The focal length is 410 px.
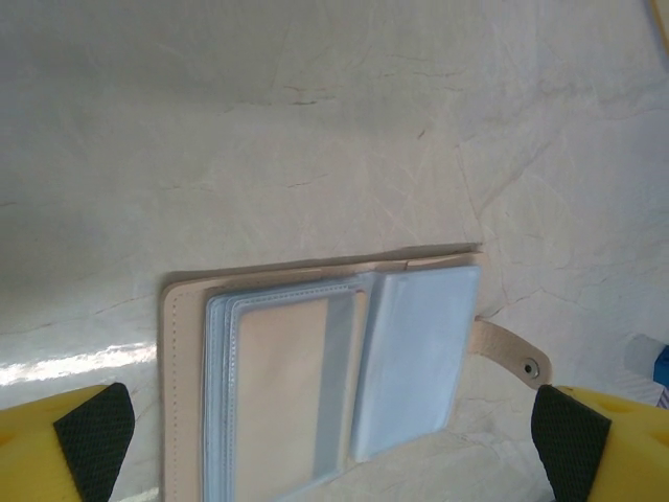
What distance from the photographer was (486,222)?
21.2 cm

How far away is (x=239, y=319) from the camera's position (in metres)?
0.138

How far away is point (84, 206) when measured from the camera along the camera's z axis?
11.0 cm

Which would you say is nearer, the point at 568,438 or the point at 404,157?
the point at 568,438

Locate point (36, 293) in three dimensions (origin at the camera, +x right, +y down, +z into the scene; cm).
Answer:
(-7.9, 1.1, 11.0)

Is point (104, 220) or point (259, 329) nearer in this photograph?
point (104, 220)

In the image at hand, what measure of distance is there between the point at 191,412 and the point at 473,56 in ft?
0.588

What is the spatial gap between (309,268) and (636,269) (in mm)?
337

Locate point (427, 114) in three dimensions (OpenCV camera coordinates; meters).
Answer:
(0.040, -0.056, 0.167)

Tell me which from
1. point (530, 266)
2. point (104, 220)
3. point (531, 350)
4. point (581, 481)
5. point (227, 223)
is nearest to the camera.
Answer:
point (581, 481)

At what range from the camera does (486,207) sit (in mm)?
208

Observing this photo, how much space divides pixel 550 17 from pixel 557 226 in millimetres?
120

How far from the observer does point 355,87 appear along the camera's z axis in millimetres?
145

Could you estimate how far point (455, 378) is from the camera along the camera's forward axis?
21.8 centimetres

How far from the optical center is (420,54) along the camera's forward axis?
6.17 inches

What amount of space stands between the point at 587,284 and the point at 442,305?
0.177 meters

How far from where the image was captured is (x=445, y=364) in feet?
0.690

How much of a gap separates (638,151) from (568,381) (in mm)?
190

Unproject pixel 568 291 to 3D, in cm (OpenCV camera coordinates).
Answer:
(17.1, 2.8, 29.0)

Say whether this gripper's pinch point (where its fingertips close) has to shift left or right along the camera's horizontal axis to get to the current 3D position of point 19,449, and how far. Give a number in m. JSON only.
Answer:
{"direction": "left", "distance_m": 0.048}

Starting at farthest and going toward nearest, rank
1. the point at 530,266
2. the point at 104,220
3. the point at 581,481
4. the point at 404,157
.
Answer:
the point at 530,266
the point at 404,157
the point at 104,220
the point at 581,481

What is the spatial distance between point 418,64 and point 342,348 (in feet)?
0.381

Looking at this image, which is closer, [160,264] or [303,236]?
[160,264]

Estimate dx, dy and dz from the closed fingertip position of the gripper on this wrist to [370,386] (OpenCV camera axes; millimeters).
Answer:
(18, 25, 93)

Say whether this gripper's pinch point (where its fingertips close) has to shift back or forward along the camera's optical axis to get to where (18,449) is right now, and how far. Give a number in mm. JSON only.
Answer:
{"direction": "back", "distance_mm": 30}

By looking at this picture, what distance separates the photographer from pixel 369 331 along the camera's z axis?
176 mm

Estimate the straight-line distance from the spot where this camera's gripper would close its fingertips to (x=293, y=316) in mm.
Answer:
60
